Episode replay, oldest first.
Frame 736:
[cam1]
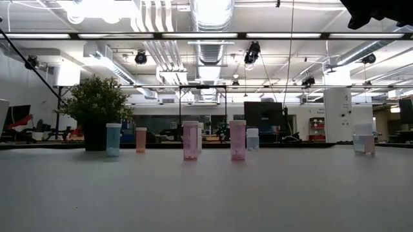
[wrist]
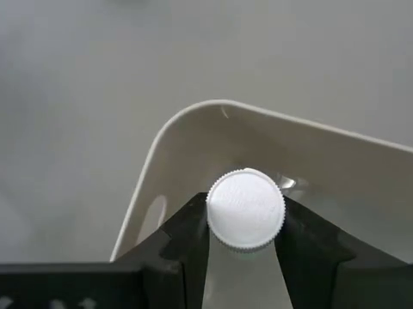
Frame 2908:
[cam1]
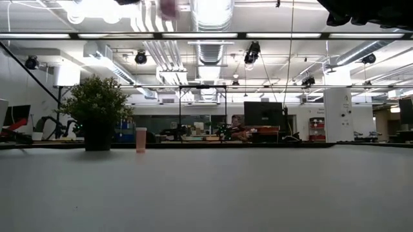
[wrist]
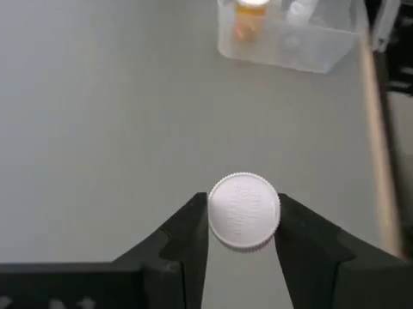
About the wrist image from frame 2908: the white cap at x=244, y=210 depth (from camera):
9.4 cm
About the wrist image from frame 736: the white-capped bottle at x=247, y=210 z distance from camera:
9.4 cm
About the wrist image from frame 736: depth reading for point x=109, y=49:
22.4 cm
